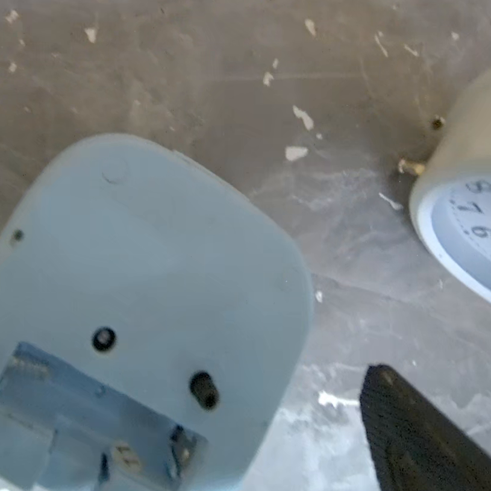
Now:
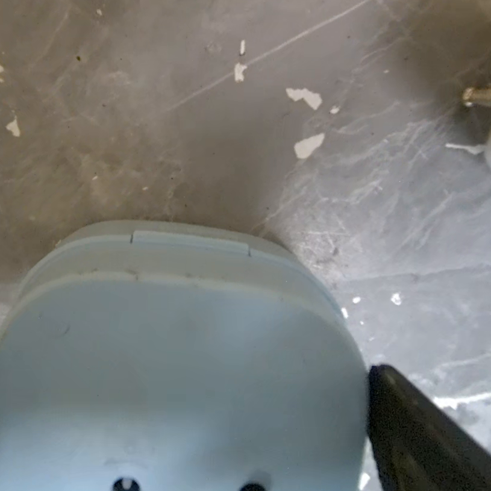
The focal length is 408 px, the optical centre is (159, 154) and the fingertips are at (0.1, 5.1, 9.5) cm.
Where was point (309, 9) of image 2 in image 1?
[324, 61]
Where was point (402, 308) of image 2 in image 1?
[321, 305]
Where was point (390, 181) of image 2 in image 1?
[339, 203]
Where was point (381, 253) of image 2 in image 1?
[319, 255]
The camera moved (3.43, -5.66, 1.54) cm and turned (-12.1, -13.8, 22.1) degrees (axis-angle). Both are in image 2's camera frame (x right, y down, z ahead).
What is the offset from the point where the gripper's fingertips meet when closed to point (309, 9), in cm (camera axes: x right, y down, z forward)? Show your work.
Same point in image 1: (324, 61)
Lens distortion: small
With the camera's turn undone = (324, 61) rotated by (12.1, 13.8, -22.1) degrees = (395, -147)
Disparity in y = -147 - 9 = -156 px
Pixels from centre = -147 - 154 = -301 px
Depth = (focal length * move down - pixels from centre * move ahead) / disparity = (408 * (-5.66) - (-301) * 1.54) / (-156) = (-2309.28 - (-463.54)) / (-156) = -1845.74 / (-156) = 11.8 cm
Right of the camera: about 4.4 cm
Down from the camera: about -4.0 cm
Offset = (right, down, depth) - fingertips = (4.4, -4.0, 11.8) - (0.1, 5.1, 9.5) = (4.3, -9.1, 2.3) cm
Between the fingers? no
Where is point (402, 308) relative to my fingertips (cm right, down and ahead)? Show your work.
Same point in image 1: (321, 305)
Lens distortion: small
With the camera's turn undone = (321, 305) rotated by (12.1, 13.8, -22.1) degrees = (473, 131)
Disparity in y = 131 - 308 = -177 px
Pixels from centre = 131 - 154 = -23 px
Depth = (focal length * move down - pixels from centre * move ahead) / disparity = (408 * (-5.66) - (-23) * 1.54) / (-177) = (-2309.28 - (-35.42)) / (-177) = -2273.86 / (-177) = 12.8 cm
Right of the camera: about 7.6 cm
Down from the camera: about 4.5 cm
Offset = (right, down, depth) - fingertips = (7.6, 4.5, 12.8) - (0.1, 5.1, 9.5) = (7.5, -0.6, 3.3) cm
Between the fingers? no
